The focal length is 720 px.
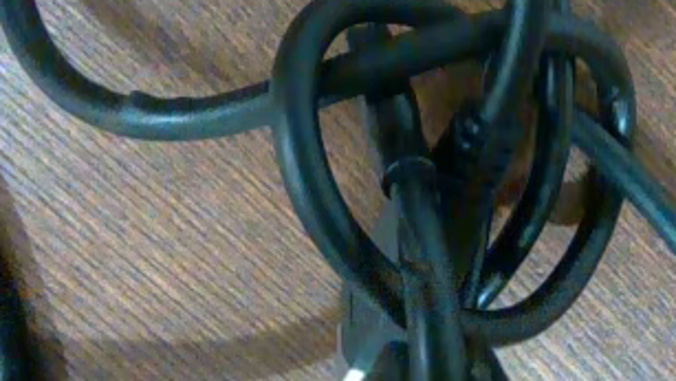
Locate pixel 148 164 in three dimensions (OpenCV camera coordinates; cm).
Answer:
(-3.3, -0.5, 13.2)

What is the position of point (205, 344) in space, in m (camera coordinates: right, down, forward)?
(-0.023, 0.027, 0.136)

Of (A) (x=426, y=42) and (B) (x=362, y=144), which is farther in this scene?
(B) (x=362, y=144)

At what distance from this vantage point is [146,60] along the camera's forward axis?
0.425ft

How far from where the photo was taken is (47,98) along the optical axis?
132mm

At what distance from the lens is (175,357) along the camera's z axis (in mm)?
137

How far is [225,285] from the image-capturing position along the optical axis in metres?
0.134

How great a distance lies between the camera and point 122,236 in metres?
0.135

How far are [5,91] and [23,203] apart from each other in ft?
0.065

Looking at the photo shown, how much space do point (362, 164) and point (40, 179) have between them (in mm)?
57

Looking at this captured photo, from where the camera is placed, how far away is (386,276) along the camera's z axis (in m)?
0.094

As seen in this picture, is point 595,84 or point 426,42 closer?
point 426,42

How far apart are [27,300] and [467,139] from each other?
8.6 centimetres

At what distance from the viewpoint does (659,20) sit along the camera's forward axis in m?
0.118

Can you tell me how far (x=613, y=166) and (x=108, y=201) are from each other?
88 mm

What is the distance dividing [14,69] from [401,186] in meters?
0.077

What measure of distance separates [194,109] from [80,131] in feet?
0.110

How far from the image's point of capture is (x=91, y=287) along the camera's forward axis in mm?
137

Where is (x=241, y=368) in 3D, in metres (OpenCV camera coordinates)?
(-0.017, 0.032, 0.137)

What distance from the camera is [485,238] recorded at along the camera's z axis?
10.8 cm

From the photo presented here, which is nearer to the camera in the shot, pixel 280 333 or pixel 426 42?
pixel 426 42
